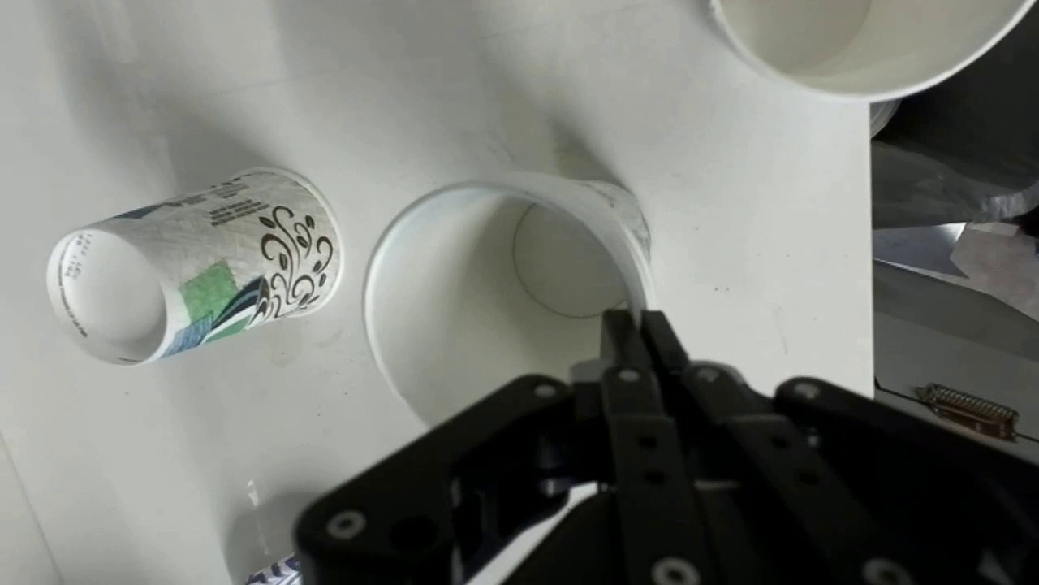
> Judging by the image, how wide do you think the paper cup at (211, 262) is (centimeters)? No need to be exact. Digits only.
7
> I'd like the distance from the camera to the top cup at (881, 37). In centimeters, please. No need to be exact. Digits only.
23
